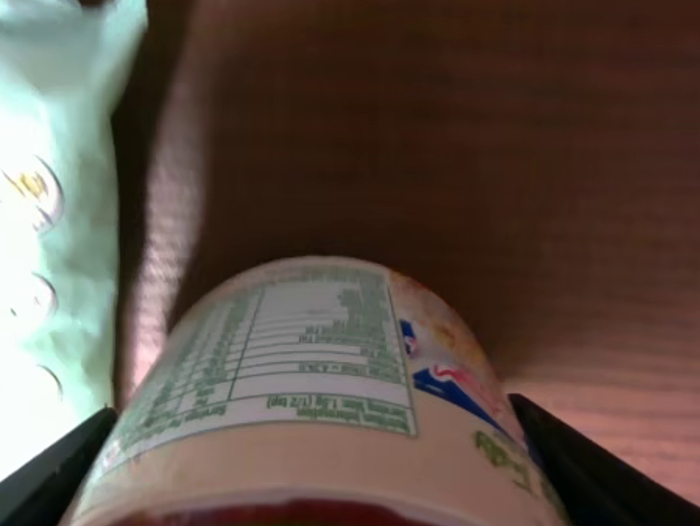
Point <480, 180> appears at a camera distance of 9.4 centimetres.
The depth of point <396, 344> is 7.3 centimetres.
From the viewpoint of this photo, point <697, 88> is 8.9 centimetres away.
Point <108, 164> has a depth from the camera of 7.8 centimetres.
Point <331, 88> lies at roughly 8.8 centimetres from the camera.
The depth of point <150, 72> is 8.7 centimetres.
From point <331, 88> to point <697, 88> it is 6.1 centimetres.
